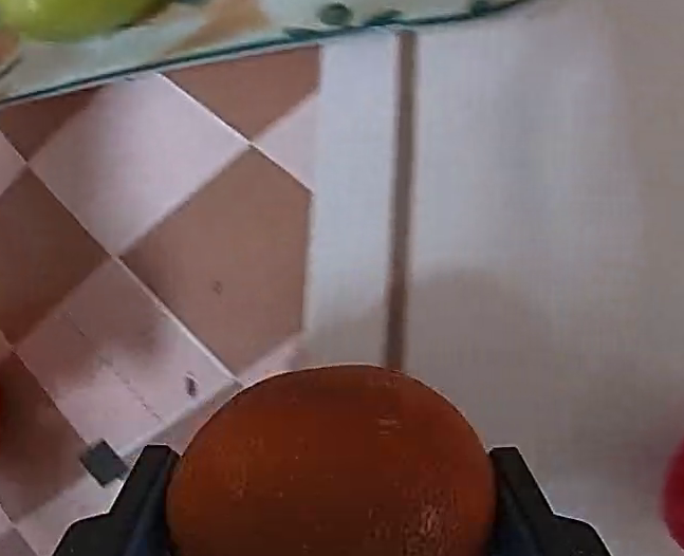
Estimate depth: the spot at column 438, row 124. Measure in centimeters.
15cm.
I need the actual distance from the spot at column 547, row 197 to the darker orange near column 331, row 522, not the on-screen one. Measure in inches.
Looks like 3in.
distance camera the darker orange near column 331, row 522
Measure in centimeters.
The depth is 9cm.
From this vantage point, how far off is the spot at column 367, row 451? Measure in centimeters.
About 9cm.
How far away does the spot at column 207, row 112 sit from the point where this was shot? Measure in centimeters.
I'd estimate 17cm.
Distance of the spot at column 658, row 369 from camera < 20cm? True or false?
true
